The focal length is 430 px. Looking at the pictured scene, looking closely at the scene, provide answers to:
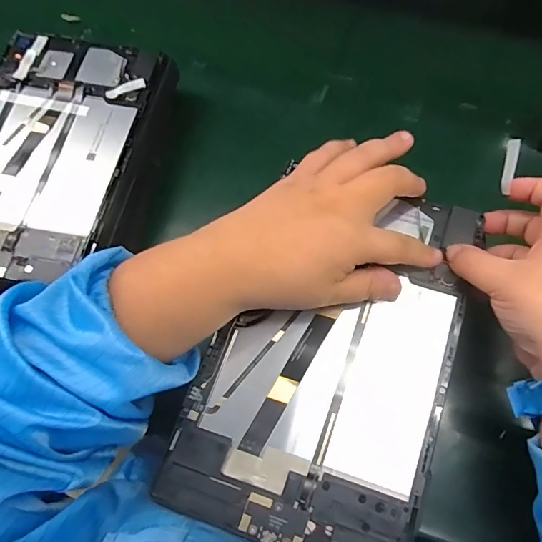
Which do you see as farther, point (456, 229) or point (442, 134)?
point (442, 134)

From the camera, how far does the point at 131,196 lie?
1.323 feet

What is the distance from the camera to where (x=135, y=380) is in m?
0.22

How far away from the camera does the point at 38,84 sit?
1.418ft

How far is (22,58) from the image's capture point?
0.44 m

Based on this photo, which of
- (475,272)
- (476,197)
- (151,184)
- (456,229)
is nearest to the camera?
(475,272)

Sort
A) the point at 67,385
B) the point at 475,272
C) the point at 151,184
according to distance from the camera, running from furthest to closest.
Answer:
the point at 151,184 > the point at 475,272 > the point at 67,385

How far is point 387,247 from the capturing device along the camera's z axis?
0.25 m

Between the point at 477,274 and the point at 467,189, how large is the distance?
170mm

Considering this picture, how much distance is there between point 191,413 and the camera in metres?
0.27

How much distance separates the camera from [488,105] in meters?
0.42

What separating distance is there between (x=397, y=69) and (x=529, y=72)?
0.13 metres

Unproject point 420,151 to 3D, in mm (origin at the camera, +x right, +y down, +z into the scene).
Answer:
(148, -116, 411)

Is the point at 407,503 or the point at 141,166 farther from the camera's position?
the point at 141,166

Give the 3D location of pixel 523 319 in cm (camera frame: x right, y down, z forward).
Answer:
(14.1, 2.7, 22.2)

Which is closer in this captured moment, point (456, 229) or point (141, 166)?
point (456, 229)

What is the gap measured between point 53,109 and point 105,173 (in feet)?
0.30

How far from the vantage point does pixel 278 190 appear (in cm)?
26.8

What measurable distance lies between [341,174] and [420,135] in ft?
0.68

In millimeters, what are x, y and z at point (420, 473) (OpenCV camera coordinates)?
(88, 118, 235)

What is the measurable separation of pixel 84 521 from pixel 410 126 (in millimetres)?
413

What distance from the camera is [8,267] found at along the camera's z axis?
356 millimetres

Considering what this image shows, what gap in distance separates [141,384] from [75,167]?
23.7cm
